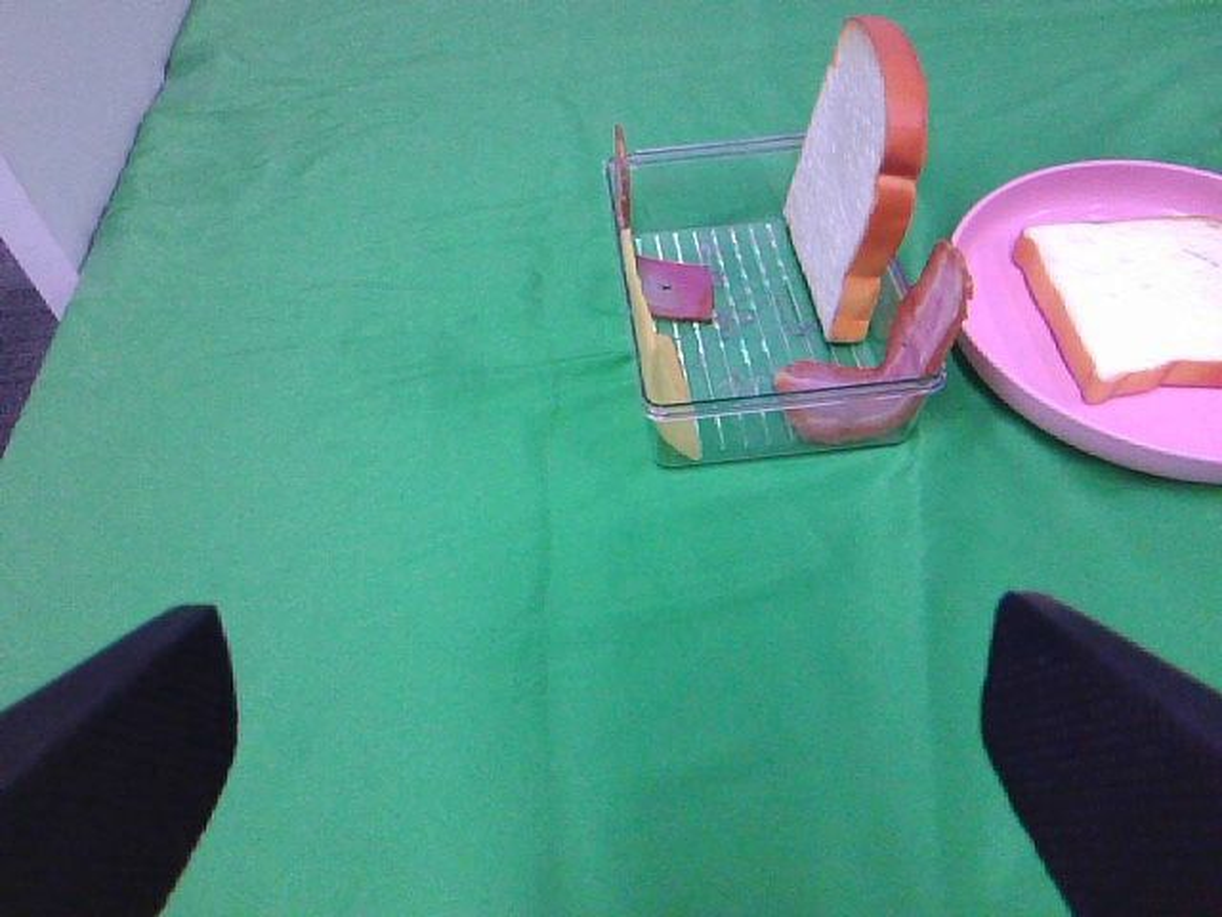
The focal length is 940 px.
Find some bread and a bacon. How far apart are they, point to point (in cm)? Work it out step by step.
Bread: at (1127, 291), depth ≈ 46.7 cm
Bacon: at (930, 314), depth ≈ 41.3 cm
Gap across the image ≈ 11.5 cm
Depth gap = 46.7 − 41.3 = 5.4 cm
Straight-line distance = √(gap across the image² + depth gap²) = √(11.5² + 5.4²) = 12.7 cm
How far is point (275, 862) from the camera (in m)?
0.343
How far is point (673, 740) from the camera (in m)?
0.364
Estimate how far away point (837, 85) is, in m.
0.462
